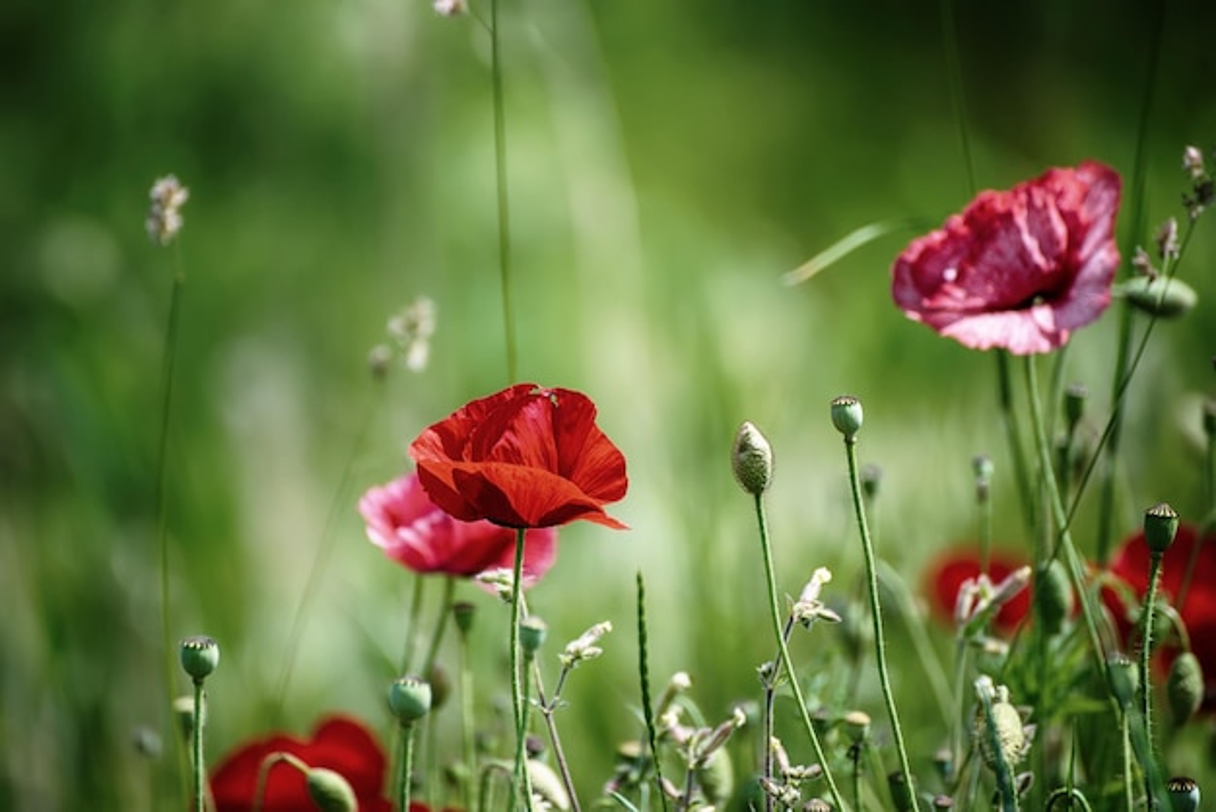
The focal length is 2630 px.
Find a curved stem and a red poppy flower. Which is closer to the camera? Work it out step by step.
Curved stem: pixel (877, 618), depth ≈ 72.5 cm
Red poppy flower: pixel (1018, 263), depth ≈ 82.6 cm
Compare the depths: 72.5 < 82.6
Closer: curved stem
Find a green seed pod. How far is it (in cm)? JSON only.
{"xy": [1158, 296], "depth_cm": 80.5}
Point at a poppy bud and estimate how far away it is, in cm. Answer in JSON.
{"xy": [1053, 597], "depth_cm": 83.7}
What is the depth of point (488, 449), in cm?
76.3
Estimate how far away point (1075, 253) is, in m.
0.830
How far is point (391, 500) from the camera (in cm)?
87.2
